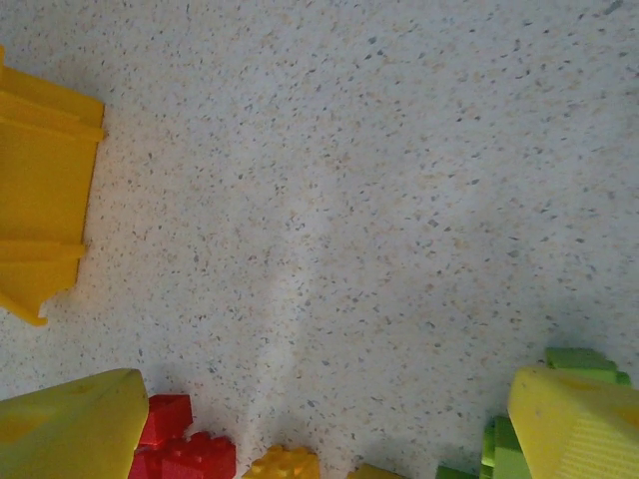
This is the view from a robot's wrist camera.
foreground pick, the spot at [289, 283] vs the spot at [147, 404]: spot at [147, 404]
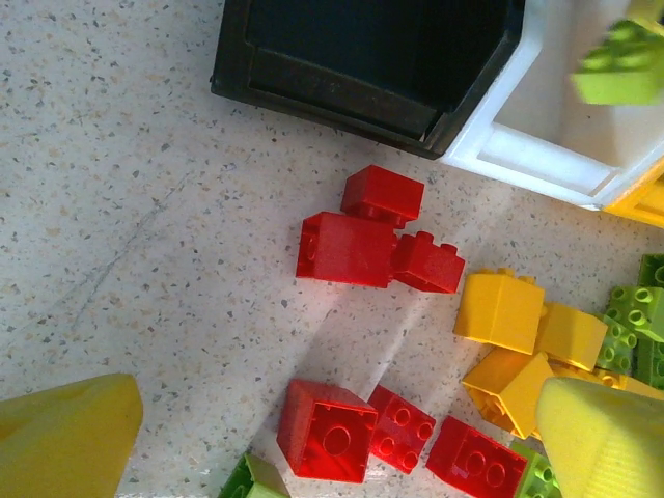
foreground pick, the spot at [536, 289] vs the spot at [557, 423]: spot at [557, 423]
